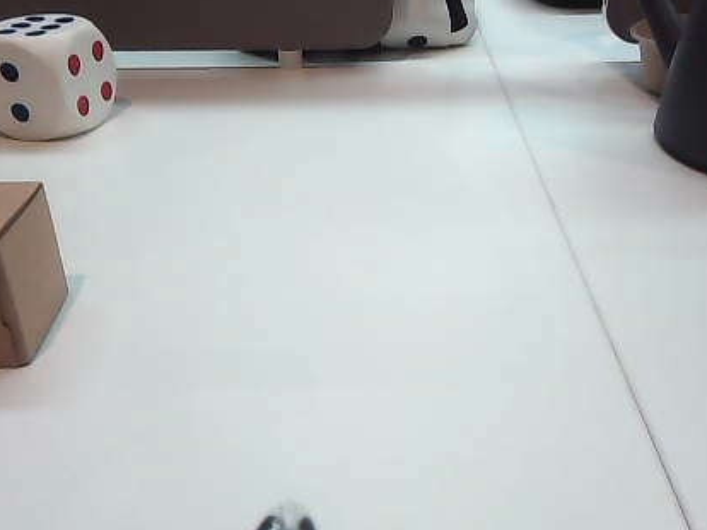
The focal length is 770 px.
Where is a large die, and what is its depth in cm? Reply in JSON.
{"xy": [45, 82], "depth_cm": 58.0}
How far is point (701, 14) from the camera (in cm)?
52.4
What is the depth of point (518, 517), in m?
0.284
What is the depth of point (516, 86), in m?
0.699
